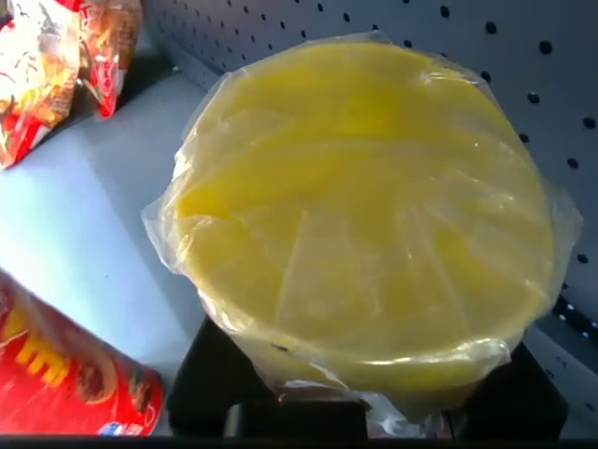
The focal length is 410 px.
The spot at x=40, y=323: less than 0.5 meters from camera?
=> yes
How far into the scene is the spot at x=71, y=289, counting from the camera? Round it. Answer in a sentence.
=> The distance between the lens and the spot at x=71, y=289 is 0.37 meters.
If you measured from the camera, would the spot at x=100, y=45 or the spot at x=106, y=282 be closer? Answer in a sentence.
=> Depth-wise, of the spot at x=100, y=45 and the spot at x=106, y=282, the nearer is the spot at x=106, y=282.
From the camera, how far is the spot at x=86, y=357? Round it. Answer in a sentence.
=> The spot at x=86, y=357 appears at a camera distance of 0.23 meters.
please estimate depth for the spot at x=24, y=109
Round it. Answer in a sentence.
=> The spot at x=24, y=109 lies at roughly 0.50 meters from the camera.
does the spot at x=161, y=182 sit further than 0.95 meters away from the lens
=> no
